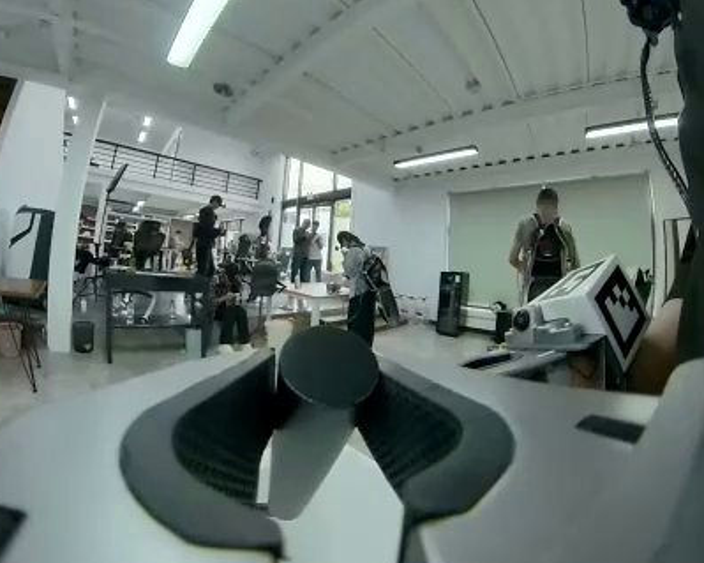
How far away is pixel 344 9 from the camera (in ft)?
4.179

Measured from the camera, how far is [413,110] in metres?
2.669

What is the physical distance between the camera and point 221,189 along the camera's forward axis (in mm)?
5059

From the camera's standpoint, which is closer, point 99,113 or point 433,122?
point 99,113

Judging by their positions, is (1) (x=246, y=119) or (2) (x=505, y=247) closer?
(1) (x=246, y=119)

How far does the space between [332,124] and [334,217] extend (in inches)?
105.34

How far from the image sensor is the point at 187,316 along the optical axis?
274.0cm

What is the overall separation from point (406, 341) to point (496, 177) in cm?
324.0

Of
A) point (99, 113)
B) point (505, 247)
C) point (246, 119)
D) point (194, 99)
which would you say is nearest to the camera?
point (99, 113)

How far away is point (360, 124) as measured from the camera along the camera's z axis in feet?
10.097

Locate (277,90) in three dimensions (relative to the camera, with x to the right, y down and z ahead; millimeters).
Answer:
(-676, -1799, 2040)

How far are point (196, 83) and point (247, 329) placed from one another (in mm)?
2925

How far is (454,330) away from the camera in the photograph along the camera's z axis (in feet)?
14.820

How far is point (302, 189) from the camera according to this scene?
553.6cm

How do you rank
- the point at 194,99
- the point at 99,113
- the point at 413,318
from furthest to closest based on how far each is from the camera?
1. the point at 413,318
2. the point at 194,99
3. the point at 99,113

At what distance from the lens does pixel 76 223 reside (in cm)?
173.3

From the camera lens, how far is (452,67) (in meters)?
1.867

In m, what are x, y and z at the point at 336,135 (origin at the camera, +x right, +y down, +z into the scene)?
(-0.187, -2.062, 3.387)

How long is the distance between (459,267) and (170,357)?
191.01 inches

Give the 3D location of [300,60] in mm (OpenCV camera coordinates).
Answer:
(-372, -1766, 1651)

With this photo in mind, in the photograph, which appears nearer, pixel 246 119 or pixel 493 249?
pixel 246 119

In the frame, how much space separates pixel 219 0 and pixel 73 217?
2.374m

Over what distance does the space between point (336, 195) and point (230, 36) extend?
13.669ft
